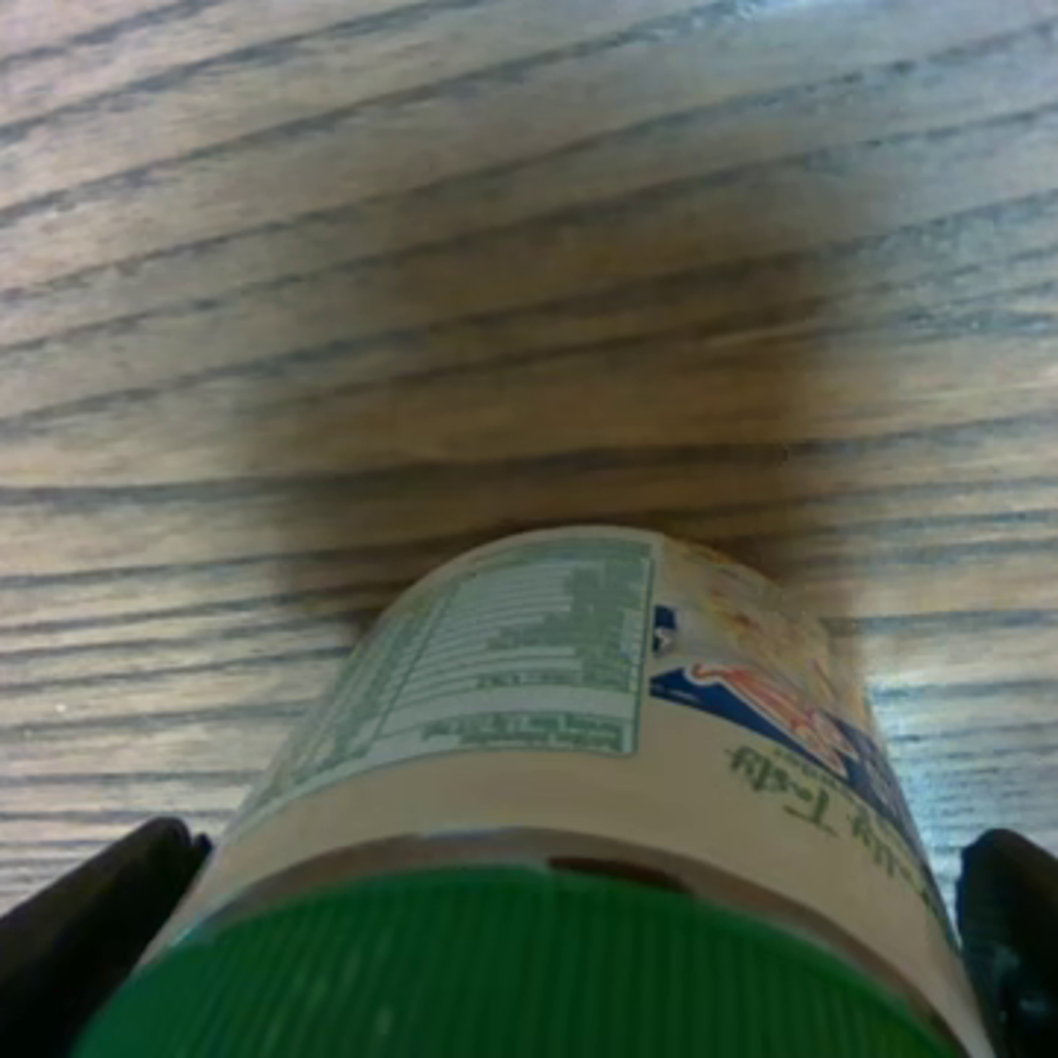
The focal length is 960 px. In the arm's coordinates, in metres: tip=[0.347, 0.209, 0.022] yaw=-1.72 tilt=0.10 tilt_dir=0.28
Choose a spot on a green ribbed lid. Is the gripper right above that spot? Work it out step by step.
Green ribbed lid: at (483, 959)
Going straight down, the gripper lands at: (618, 725)
Gap right in the image ≈ -0.005 m
Gap up in the image ≈ 0.026 m (as if seen from straight overhead; perspective puts the point's pixel below the landing spot)
Image right, in the arm's axes = (cos(yaw), sin(yaw)) = (cos(-1.72), sin(-1.72)) = (-0.149, -0.989)
Image up, in the arm's axes = (-sin(yaw), cos(yaw)) = (0.989, -0.149)
Move = gap right × image right + gap up × image up = -0.005 × (-0.149, -0.989) + 0.026 × (0.989, -0.149) = (0.026, 0.001) m
Target = tip + move = (0.347, 0.209) + (0.026, 0.001) = (0.373, 0.210) m
Length of the move = √(0.026² + 0.001²) = 0.026 m
Lined up (within 0.02 m)? 0.026 ≥ 0.02, so no
